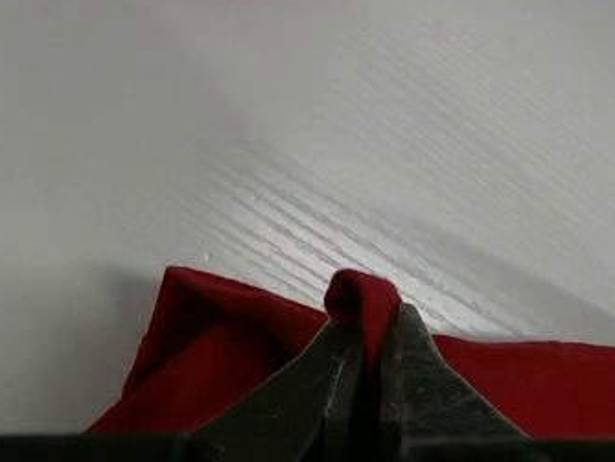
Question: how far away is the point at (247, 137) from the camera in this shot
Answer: The estimated depth of the point at (247, 137) from the camera is 250mm.

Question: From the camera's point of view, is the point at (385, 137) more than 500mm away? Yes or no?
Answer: No.

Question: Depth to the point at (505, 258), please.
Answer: Along the camera's viewing axis, the point at (505, 258) is 280mm out.

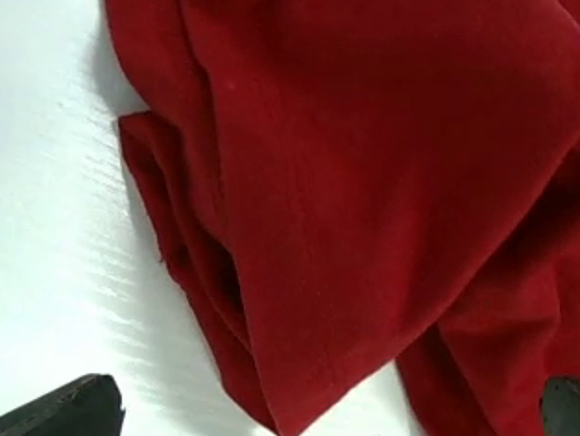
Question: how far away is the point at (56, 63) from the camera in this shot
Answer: The estimated depth of the point at (56, 63) from the camera is 223mm.

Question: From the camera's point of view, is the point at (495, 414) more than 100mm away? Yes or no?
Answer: Yes.

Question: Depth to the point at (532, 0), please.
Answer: Along the camera's viewing axis, the point at (532, 0) is 197mm out.

